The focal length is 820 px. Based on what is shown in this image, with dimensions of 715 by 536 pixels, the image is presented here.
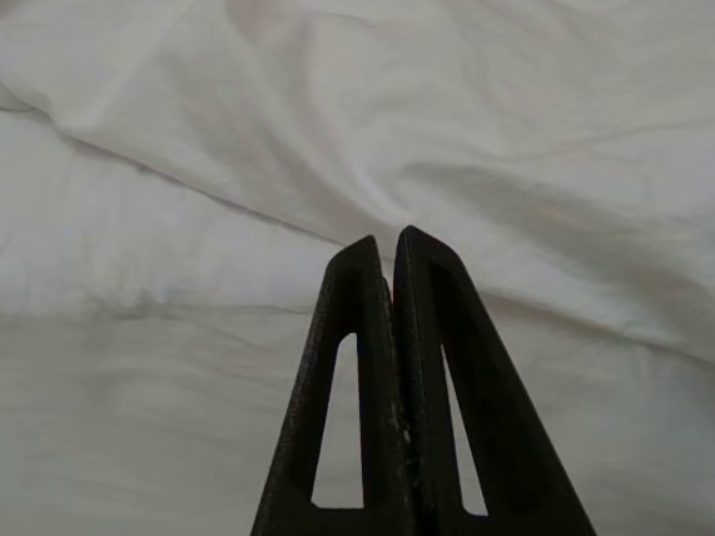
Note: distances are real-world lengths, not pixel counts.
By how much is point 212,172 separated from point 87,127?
0.242ft

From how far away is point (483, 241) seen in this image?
0.390 meters

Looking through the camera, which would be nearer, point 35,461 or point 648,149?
point 648,149

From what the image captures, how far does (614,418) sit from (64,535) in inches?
12.51

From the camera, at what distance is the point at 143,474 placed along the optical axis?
0.449 m

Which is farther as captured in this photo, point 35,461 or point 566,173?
point 35,461

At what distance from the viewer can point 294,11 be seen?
0.428 meters

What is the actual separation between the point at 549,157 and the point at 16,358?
0.925 ft

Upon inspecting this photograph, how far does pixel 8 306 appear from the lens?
398 mm

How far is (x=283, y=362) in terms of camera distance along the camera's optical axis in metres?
0.413

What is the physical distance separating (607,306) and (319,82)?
179mm

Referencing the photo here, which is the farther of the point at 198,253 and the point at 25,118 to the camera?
the point at 25,118

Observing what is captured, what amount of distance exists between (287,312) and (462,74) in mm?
146

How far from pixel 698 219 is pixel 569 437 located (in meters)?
0.138

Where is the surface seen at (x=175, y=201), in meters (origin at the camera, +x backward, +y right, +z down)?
(-0.414, -0.093, -0.034)

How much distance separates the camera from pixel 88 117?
421 millimetres

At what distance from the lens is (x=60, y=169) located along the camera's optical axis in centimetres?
42.5

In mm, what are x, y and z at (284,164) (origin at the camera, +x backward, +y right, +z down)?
(-391, -35, -49)

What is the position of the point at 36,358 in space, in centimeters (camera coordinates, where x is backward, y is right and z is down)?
(-41.2, -16.6, 4.7)

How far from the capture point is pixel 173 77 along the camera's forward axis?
406 mm

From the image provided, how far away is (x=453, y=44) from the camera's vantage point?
16.77 inches
